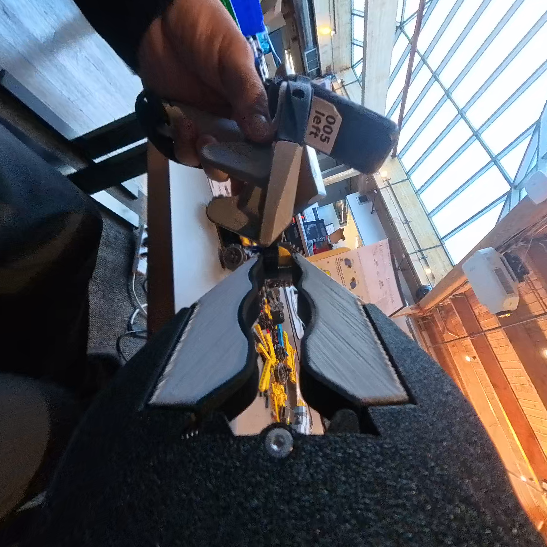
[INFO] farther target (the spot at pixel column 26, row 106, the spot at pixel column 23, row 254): The spot at pixel column 26, row 106.
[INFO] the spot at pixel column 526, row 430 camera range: 3975 millimeters.
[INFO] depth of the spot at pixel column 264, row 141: 162 millimeters.
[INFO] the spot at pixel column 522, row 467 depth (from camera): 4166 millimeters.
